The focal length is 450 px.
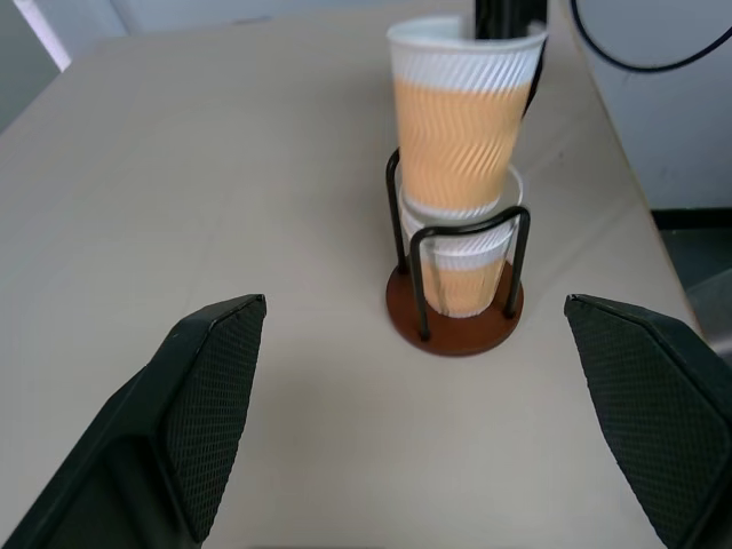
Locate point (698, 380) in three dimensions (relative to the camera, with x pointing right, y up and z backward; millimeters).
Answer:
(48, -15, -64)

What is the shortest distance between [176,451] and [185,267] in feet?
1.278

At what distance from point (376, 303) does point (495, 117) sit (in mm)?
187

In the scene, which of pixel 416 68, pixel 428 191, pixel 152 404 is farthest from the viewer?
pixel 428 191

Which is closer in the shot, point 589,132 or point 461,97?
point 461,97

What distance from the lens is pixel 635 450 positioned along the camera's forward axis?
0.077 metres

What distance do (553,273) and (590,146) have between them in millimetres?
159

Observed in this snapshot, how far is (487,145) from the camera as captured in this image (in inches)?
8.56

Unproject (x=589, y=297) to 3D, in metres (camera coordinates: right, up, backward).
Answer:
(0.049, -0.005, -0.098)

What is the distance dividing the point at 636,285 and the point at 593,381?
0.935 feet

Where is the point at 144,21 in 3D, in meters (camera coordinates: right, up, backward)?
(-0.433, 0.500, -0.867)

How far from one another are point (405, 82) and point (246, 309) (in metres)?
0.157

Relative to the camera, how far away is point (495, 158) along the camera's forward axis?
22.6 cm

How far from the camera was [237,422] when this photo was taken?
0.085 m

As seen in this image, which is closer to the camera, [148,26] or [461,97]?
[461,97]

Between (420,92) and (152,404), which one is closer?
(152,404)

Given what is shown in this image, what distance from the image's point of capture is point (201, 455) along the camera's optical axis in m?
0.069

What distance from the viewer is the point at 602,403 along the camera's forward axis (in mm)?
89

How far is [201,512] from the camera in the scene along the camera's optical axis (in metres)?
0.069

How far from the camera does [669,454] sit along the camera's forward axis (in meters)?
0.069

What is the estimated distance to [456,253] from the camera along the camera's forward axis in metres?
0.259

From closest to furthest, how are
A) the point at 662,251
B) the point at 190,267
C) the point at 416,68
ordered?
the point at 416,68, the point at 662,251, the point at 190,267

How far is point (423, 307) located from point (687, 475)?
23.9 centimetres
